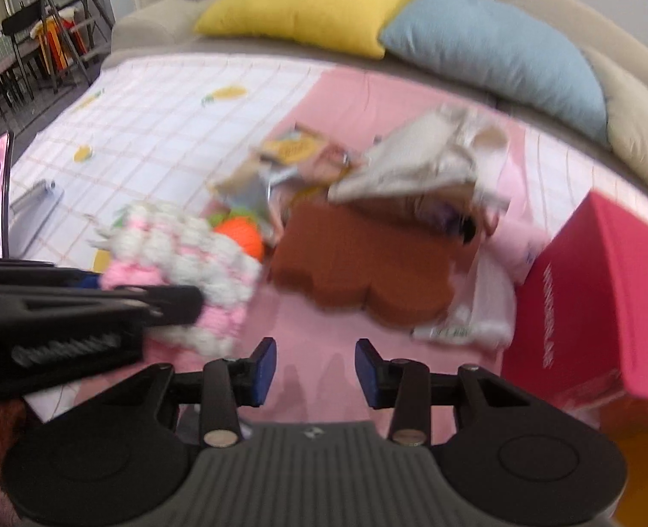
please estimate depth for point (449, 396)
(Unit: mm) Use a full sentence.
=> Point (449, 396) has a depth from the camera of 83 millimeters.
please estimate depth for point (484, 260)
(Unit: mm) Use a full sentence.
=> Point (484, 260) has a depth from the camera of 189 millimeters.
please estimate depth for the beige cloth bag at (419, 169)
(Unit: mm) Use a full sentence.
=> The beige cloth bag at (419, 169) has a depth from the camera of 182 millimeters.
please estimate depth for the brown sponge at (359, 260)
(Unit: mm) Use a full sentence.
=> The brown sponge at (359, 260) has a depth from the camera of 200 millimeters.
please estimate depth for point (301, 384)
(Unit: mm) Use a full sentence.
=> Point (301, 384) has a depth from the camera of 190 millimeters.
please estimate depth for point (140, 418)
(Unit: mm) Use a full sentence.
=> Point (140, 418) has a depth from the camera of 56 millimeters.
